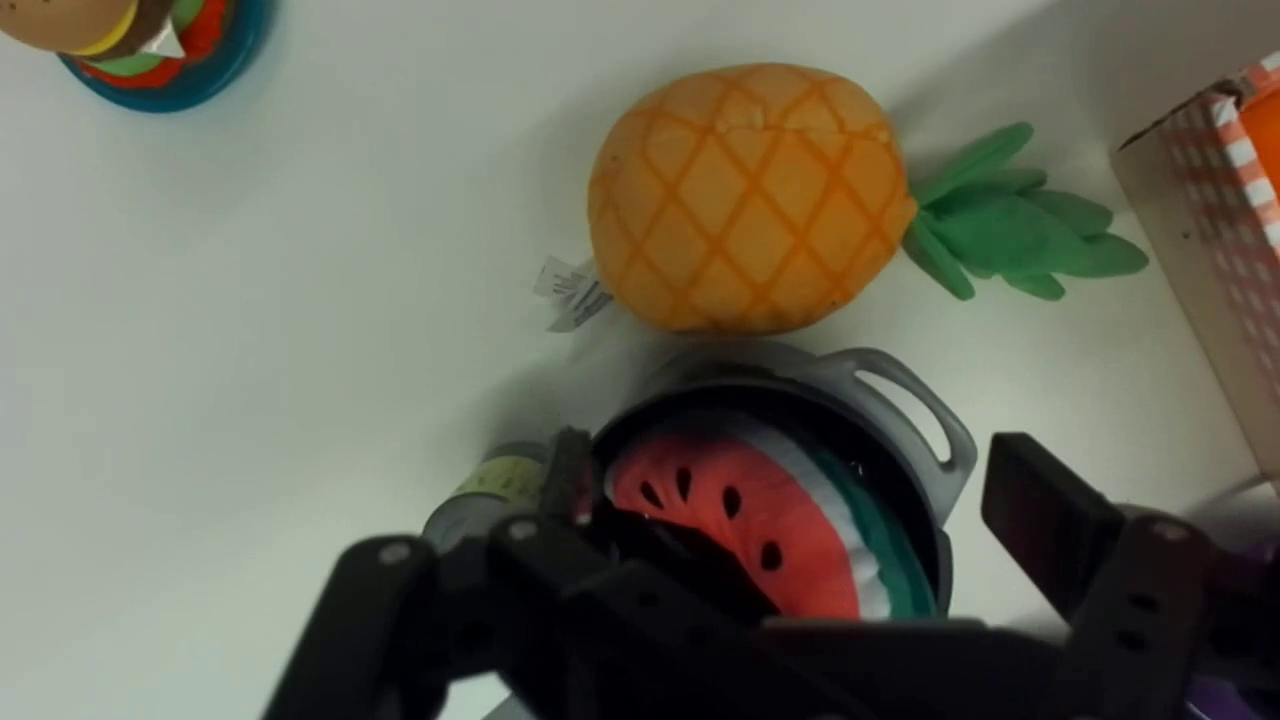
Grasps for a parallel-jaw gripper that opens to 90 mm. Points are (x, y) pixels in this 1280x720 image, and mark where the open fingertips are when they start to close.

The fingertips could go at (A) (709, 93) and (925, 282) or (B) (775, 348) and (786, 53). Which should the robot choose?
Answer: B

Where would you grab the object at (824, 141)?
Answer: [[803, 45], [821, 340]]

